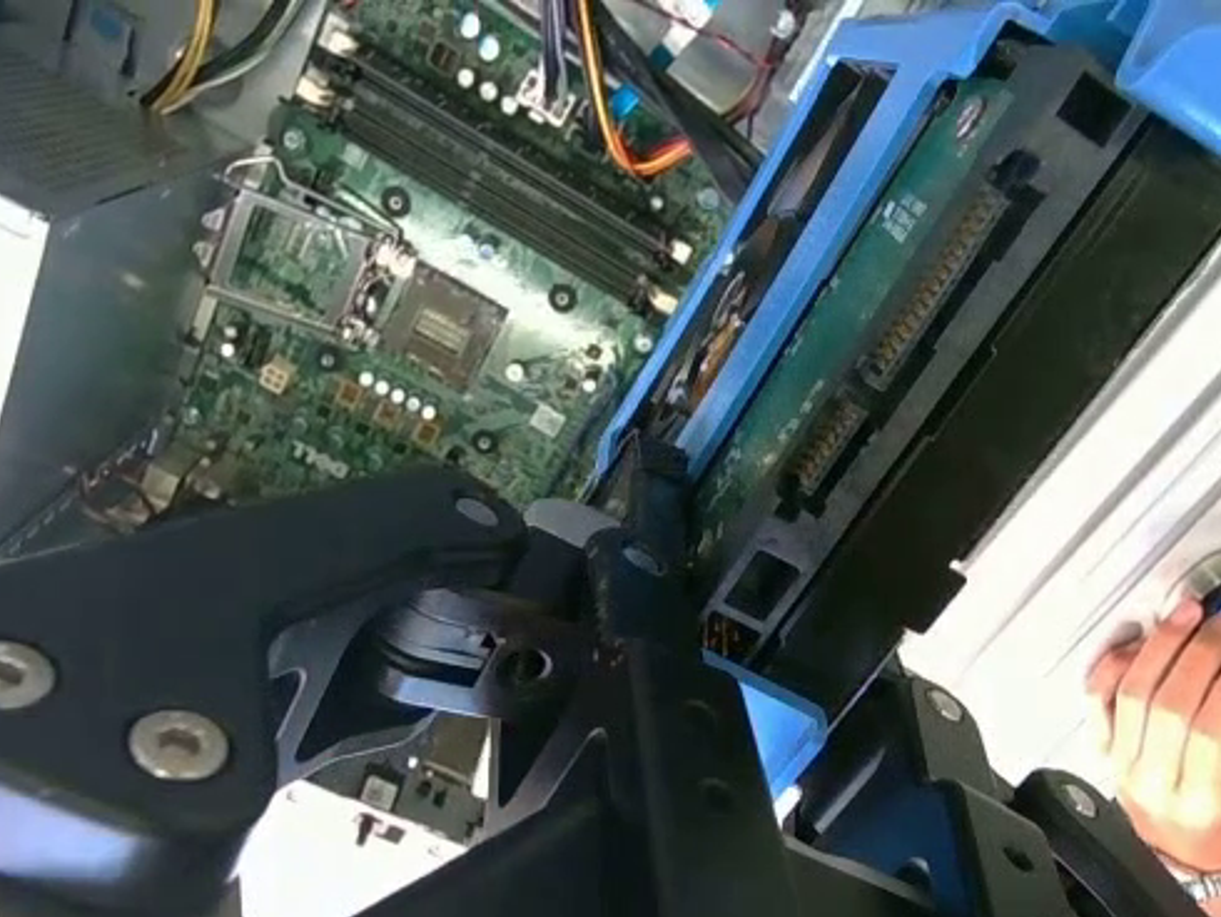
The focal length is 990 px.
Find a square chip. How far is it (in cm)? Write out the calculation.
Pixel: (442, 325)
Endpoints: (400, 301), (486, 351)
Span in pixels = √((486 - 400)² + (351 - 301)²) = 99 px
True span ≈ 4.0 cm
Depth = focal length × true span / span in pixels = 990 × 4.0 / 99 = 40.0 cm
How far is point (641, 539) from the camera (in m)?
0.128
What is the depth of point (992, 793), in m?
0.117
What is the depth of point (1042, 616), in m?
0.521
